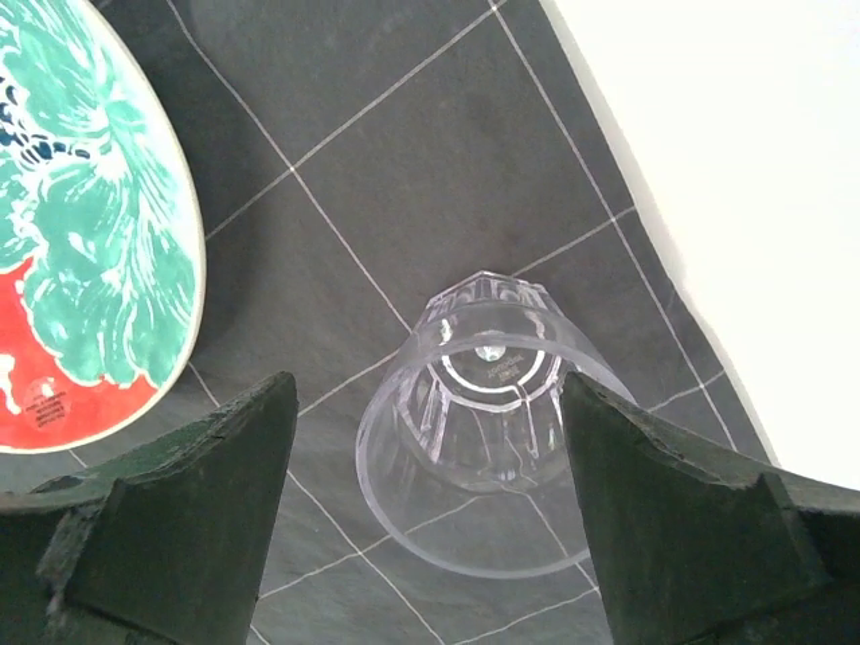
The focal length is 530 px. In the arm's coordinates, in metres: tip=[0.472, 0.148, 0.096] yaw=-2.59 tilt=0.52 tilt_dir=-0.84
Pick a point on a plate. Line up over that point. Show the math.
Plate: at (102, 254)
Going straight down, the gripper lands at: (445, 297)
Gap right in the image ≈ -0.145 m
Gap up in the image ≈ 0.016 m
Image right, in the arm's axes = (cos(yaw), sin(yaw)) = (cos(-2.59), sin(-2.59)) = (-0.852, -0.524)
Image up, in the arm's axes = (-sin(yaw), cos(yaw)) = (0.524, -0.852)
Move = gap right * image right + gap up * image up = -0.145 * (-0.852, -0.524) + 0.016 * (0.524, -0.852) = (0.132, 0.062) m
Goal = tip + move = (0.472, 0.148) + (0.132, 0.062) = (0.604, 0.210) m
Length of the move = sqrt(0.132^2 + 0.062^2) = 0.146 m
Lined up to begin with (within 0.02 m)? 0.146 >= 0.02, so no
